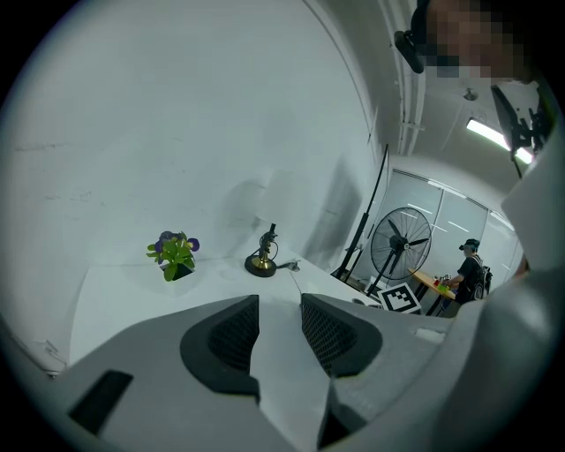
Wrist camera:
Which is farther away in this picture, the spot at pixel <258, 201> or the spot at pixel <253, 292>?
The spot at pixel <258, 201>.
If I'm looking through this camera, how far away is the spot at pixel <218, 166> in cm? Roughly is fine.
37 cm.
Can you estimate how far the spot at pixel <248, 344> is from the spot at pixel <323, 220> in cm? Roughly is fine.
108 cm.
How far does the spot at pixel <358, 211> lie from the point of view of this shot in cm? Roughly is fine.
208 cm.
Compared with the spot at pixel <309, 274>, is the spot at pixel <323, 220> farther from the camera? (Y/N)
Y.
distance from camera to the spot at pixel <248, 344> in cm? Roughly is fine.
8 cm.
